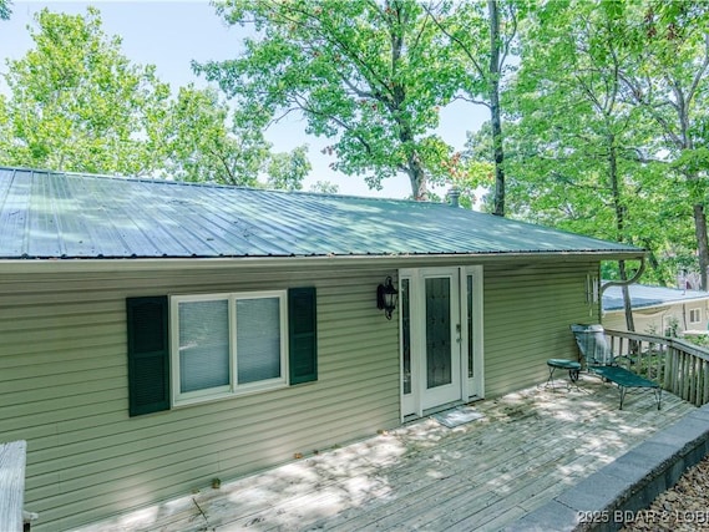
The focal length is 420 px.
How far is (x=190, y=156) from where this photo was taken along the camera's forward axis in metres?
18.9

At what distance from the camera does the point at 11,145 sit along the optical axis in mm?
15230

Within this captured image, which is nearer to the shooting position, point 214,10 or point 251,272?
point 251,272

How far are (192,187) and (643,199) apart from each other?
1188cm

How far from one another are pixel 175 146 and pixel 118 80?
324 cm

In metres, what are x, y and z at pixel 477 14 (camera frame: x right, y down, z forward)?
(4.13, -8.42, 13.94)

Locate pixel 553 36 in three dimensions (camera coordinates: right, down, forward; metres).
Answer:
(5.26, -6.05, 10.99)

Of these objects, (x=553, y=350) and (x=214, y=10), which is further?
(x=214, y=10)

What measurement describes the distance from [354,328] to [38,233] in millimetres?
3120

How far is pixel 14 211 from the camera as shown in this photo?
3.54m

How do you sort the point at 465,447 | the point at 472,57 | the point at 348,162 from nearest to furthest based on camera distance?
1. the point at 465,447
2. the point at 472,57
3. the point at 348,162

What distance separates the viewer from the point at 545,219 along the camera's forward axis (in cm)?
1893

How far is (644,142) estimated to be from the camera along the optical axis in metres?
13.5

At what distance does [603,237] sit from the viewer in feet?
40.6

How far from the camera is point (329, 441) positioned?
470 cm

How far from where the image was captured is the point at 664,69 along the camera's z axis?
11450 mm

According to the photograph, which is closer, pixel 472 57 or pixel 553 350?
pixel 553 350

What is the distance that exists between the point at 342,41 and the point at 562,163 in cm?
849

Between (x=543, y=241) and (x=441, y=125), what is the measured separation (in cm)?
1017

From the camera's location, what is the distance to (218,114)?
19.0m

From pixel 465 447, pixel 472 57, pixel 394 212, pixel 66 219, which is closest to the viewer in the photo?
pixel 66 219

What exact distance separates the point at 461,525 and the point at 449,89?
13.5m

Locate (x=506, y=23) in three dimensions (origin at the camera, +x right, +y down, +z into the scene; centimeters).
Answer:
(485, -775, 1330)
